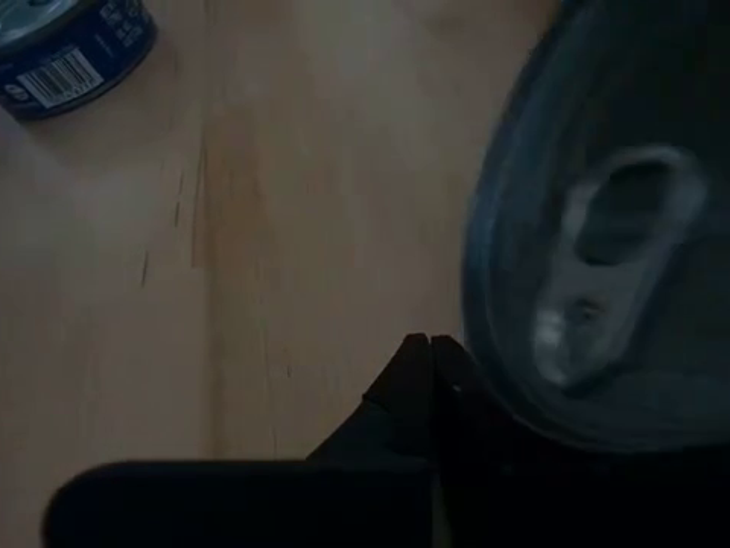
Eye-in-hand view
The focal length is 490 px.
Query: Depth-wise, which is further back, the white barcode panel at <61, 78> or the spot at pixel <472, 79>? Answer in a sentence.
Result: In terms of distance to the camera, between the white barcode panel at <61, 78> and the spot at pixel <472, 79> the larger belongs to the white barcode panel at <61, 78>.
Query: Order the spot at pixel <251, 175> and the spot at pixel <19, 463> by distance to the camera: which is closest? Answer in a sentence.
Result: Between the spot at pixel <251, 175> and the spot at pixel <19, 463>, the one closer to the camera is the spot at pixel <19, 463>.
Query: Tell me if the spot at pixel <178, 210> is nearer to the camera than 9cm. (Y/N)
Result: N
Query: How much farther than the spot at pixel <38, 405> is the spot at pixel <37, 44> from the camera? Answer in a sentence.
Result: From the camera, the spot at pixel <37, 44> is more distant than the spot at pixel <38, 405> by 6.8cm.
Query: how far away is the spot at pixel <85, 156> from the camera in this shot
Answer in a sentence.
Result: The camera sees the spot at pixel <85, 156> at a depth of 20.7cm.
